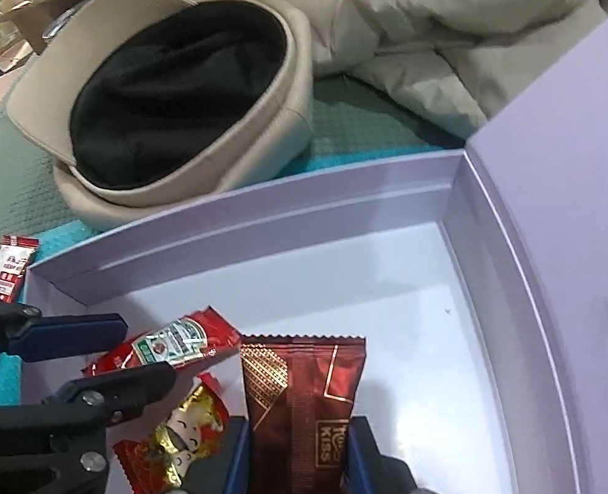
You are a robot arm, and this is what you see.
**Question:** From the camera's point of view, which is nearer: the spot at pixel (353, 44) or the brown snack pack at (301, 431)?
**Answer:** The brown snack pack at (301, 431).

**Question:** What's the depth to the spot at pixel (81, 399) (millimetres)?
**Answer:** Roughly 97 millimetres.

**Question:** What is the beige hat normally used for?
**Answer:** wearing on the head

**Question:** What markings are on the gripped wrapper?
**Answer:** gold lines and a patterned gold patch

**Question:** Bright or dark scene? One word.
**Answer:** bright

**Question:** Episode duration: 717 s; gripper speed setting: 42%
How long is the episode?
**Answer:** 717 s

